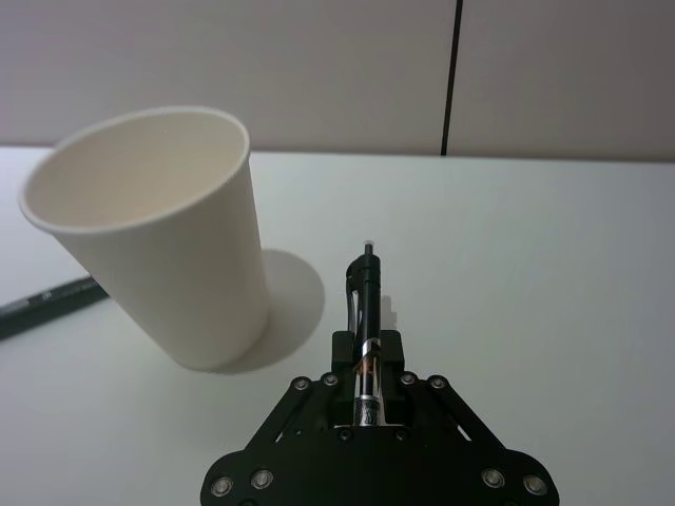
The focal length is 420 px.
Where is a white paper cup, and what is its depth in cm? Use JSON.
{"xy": [170, 233], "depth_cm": 14.6}
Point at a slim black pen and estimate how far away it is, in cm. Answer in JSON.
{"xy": [364, 300], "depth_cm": 17.3}
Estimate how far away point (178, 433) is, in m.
0.20
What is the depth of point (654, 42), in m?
0.27
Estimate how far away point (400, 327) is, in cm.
23.6
